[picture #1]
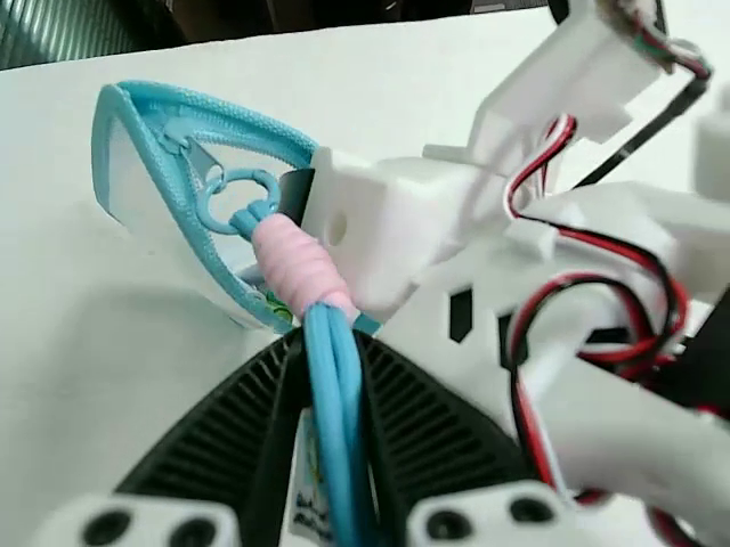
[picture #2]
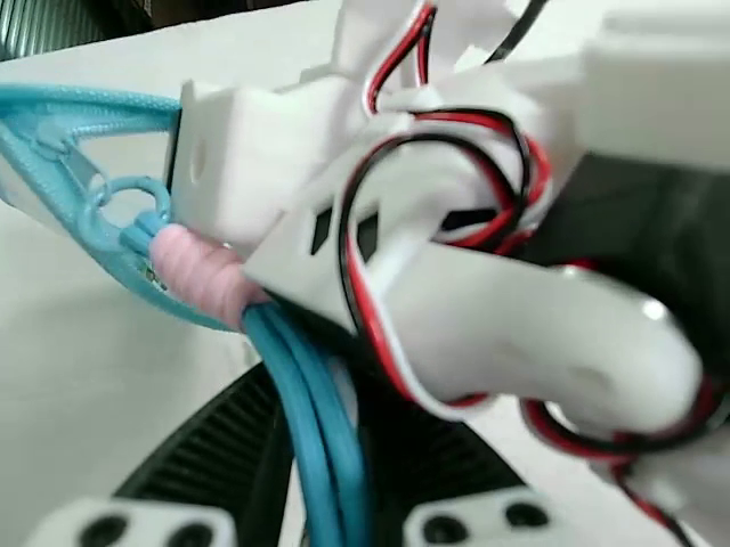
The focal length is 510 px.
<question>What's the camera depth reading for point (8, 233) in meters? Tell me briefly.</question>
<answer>0.433 m, roughly.</answer>
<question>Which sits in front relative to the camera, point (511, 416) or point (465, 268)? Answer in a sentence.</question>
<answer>The closer one is point (465, 268).</answer>
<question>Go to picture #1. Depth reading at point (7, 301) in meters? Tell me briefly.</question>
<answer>Depth: 0.407 m.</answer>
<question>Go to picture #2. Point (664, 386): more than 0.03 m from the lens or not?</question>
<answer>Yes.</answer>
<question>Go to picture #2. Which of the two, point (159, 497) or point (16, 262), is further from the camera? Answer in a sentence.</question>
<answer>Point (16, 262) sits farther back.</answer>
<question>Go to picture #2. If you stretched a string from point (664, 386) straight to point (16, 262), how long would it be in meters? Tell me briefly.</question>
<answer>Estimated: 0.476 m.</answer>
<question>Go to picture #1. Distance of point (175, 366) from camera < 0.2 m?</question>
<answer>No.</answer>
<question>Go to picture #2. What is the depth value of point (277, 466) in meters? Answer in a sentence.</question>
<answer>It's 0.095 m away.</answer>
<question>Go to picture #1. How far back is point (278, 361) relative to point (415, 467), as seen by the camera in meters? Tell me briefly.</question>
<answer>Estimated 0.034 m.</answer>
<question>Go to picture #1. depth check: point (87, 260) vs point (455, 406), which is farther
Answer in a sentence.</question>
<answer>Point (87, 260) lies farther out.</answer>
